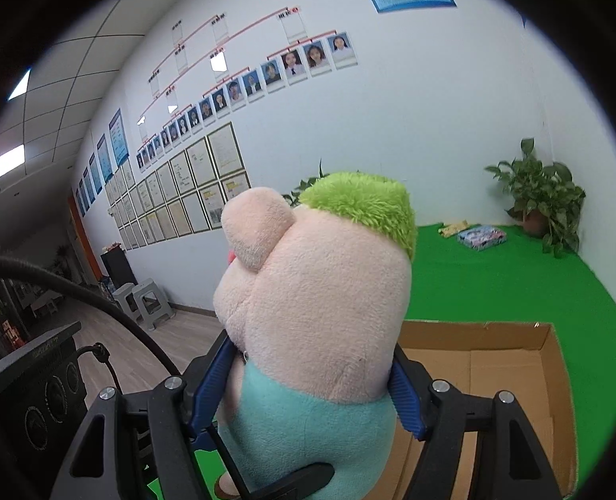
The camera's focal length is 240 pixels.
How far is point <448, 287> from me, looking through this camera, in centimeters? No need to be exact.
around 59 centimeters
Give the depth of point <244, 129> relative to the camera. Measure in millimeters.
around 1268 millimeters
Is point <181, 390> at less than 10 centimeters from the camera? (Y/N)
Y
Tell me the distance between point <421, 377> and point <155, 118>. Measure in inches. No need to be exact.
around 88 inches
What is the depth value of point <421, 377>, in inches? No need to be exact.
around 3 inches
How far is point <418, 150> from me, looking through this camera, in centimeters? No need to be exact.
around 96 centimeters
